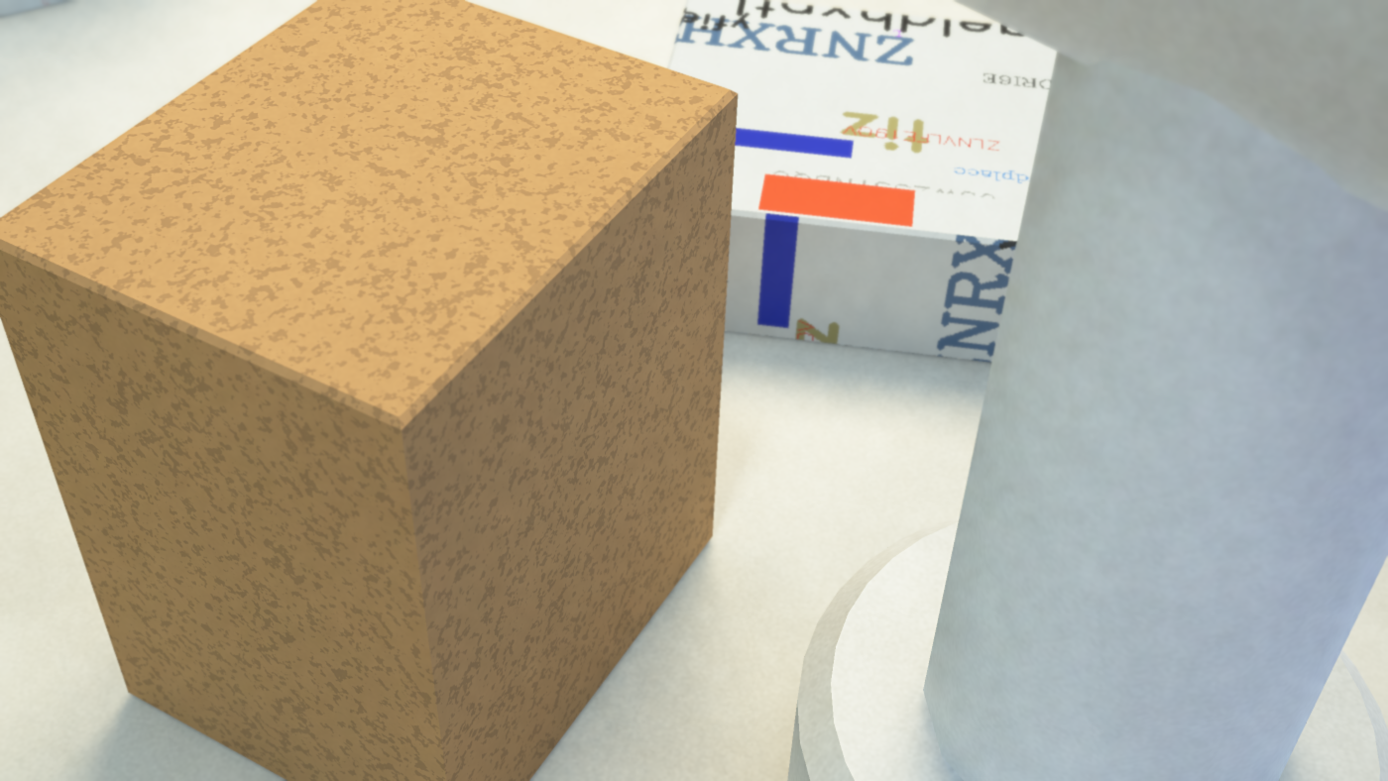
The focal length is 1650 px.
The box seen at (871, 169) lies at roughly 12.0 in from the camera.
From the look of it, the spot at (597, 466) is 8.6 in from the camera.
From where the picture was taken, the spot at (1288, 27) is about 4.5 in away.
The spot at (460, 62) lies at roughly 8.6 in from the camera.
A straight line from the spot at (597, 466) to the spot at (460, 62) would be 2.2 in long.
